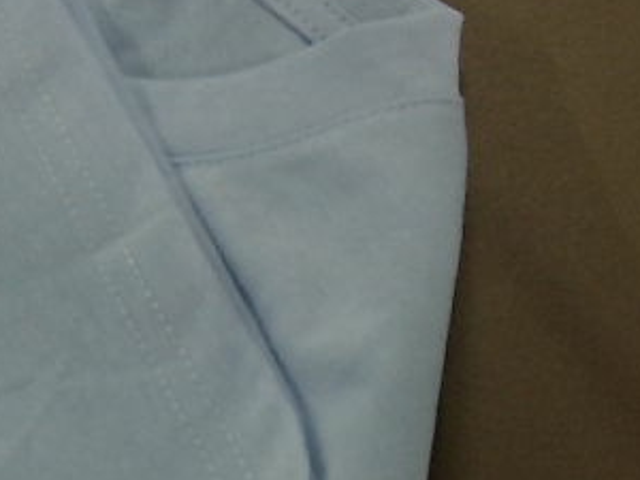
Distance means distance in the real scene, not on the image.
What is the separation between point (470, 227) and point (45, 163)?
0.088m

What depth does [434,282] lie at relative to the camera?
19.7 centimetres

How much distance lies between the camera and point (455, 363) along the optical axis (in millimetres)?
195

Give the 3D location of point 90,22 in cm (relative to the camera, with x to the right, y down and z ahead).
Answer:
(-4.8, -4.6, 21.0)

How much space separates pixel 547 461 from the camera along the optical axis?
19.2 cm

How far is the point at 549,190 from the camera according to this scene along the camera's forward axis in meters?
0.203

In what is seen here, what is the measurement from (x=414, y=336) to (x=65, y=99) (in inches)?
3.43

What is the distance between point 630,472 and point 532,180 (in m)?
0.059

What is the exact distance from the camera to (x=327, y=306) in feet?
0.643

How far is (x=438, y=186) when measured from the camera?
20.2 cm

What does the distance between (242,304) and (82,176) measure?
43 millimetres

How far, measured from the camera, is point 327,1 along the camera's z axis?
8.28 inches

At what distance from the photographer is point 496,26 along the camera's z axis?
0.209 meters

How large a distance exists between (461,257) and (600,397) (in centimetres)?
3.7

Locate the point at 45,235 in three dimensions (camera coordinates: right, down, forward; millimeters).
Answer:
(-57, -1, 203)

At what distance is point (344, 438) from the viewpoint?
186 mm

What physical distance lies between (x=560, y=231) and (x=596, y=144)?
1.9cm

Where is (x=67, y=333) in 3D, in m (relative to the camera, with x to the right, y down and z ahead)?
(-0.053, 0.019, 0.201)
